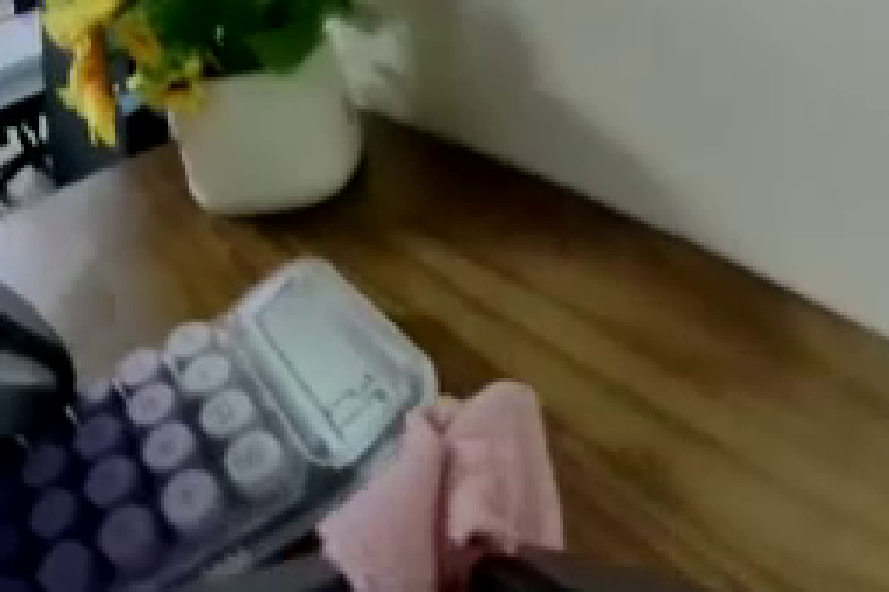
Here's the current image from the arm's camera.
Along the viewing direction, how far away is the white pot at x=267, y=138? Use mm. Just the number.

267

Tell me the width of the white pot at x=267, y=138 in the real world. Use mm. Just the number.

99

